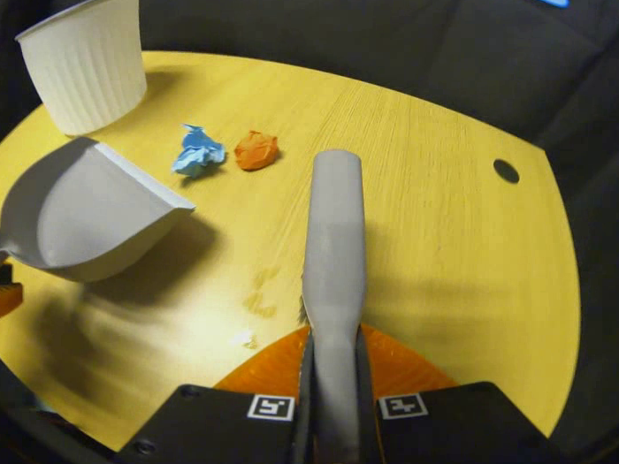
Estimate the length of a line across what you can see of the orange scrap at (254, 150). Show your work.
Real size ≈ 6.1 cm
Edge pixels: (233, 153), (278, 147)
Size in the image = √((278 - 233)² + (153 - 147)²) = 45 px
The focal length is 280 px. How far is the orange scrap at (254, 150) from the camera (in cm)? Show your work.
Depth = focal length × real size / size in the image = 280 × 6.1 / 45 = 38.0 cm
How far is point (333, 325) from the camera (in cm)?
11.4
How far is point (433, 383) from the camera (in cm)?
8.2
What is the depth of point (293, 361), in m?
0.102
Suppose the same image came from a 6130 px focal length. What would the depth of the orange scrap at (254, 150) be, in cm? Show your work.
Depth = focal length × real size / size in the image = 6130 × 6.1 / 45 = 831.0 cm
